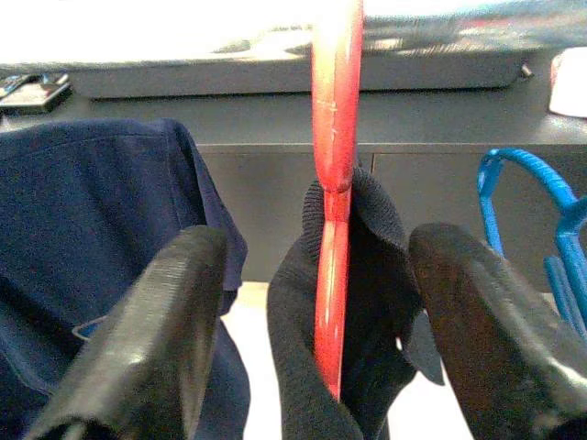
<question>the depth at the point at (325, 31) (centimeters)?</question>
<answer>Approximately 7.6 cm.</answer>
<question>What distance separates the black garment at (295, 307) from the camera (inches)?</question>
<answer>The camera is 4.5 in from the black garment at (295, 307).</answer>
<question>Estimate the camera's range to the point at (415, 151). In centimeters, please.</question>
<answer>Roughly 49.7 cm.</answer>
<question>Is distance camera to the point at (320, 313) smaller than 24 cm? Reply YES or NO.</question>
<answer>YES.</answer>
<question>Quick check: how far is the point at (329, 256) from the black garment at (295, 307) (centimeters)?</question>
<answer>I'd say 2.3 cm.</answer>
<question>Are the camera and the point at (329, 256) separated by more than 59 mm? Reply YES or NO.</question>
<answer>YES.</answer>
